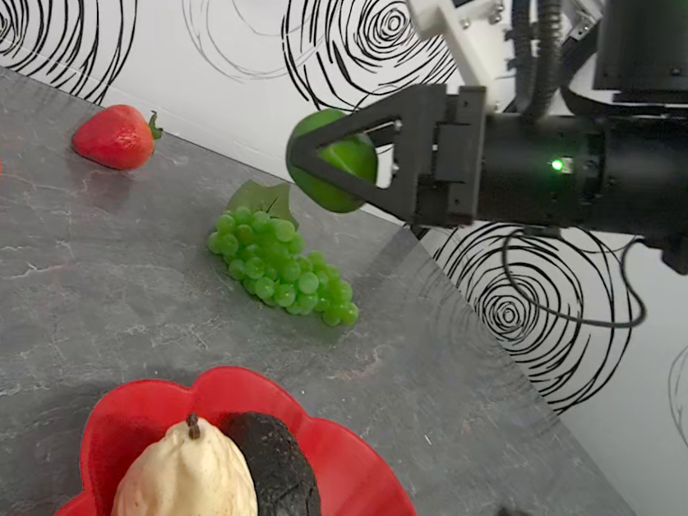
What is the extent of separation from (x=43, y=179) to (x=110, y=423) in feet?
0.819

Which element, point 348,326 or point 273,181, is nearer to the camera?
point 348,326

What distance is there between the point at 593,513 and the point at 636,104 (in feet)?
1.627

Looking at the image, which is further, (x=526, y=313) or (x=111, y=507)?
(x=526, y=313)

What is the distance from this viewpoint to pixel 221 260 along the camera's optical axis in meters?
0.509

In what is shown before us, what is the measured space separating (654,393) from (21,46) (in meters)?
0.860

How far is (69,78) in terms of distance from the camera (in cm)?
57.0

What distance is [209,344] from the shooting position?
0.413 m

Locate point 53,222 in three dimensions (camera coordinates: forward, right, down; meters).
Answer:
(0.381, -0.221, -0.025)

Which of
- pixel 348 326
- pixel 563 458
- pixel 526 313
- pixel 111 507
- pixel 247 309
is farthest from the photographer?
pixel 526 313

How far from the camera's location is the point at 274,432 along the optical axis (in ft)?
1.021

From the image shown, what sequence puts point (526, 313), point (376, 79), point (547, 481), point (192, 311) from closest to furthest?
point (192, 311), point (547, 481), point (376, 79), point (526, 313)

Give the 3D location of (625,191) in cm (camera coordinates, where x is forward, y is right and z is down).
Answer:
(30.0, 13.1, -3.2)

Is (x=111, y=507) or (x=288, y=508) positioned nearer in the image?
(x=111, y=507)

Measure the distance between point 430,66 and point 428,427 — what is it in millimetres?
503

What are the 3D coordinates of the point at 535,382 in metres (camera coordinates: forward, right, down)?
(0.901, 0.267, 0.167)

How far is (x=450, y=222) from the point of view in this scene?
300mm

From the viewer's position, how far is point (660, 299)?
2.700ft

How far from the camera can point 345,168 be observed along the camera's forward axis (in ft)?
1.050

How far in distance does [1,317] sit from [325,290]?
28.8cm

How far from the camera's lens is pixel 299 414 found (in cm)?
35.0

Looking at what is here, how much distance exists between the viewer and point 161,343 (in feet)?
1.237

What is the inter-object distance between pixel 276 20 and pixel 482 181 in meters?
0.459
